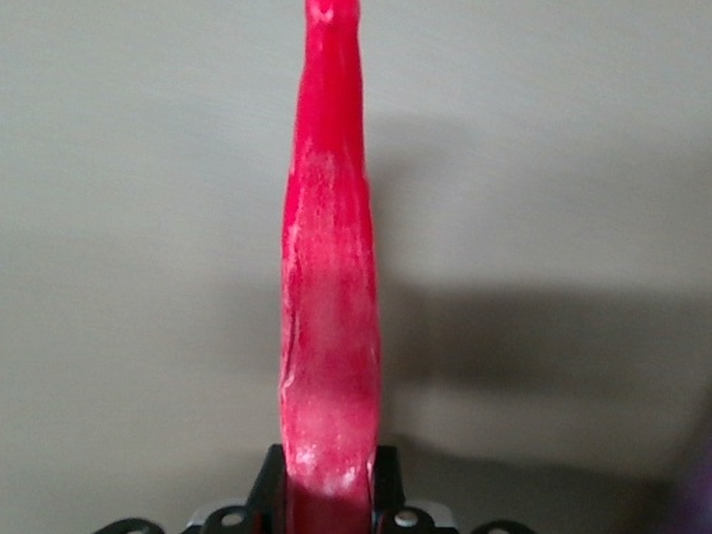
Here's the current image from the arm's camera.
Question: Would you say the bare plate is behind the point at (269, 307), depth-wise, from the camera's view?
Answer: No bare plate visible

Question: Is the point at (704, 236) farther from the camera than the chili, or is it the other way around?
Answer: The point at (704, 236)

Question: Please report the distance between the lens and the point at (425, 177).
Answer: 6.2 inches

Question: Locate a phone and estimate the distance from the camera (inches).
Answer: Not in this picture

